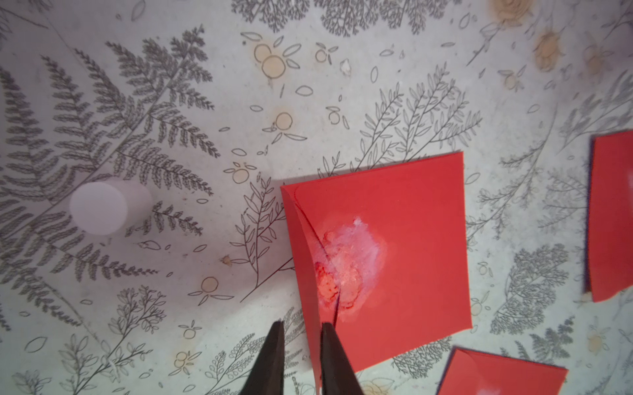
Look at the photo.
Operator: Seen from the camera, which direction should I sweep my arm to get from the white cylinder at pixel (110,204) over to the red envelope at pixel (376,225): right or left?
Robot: right
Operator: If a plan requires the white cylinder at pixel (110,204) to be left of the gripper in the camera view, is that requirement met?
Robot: yes
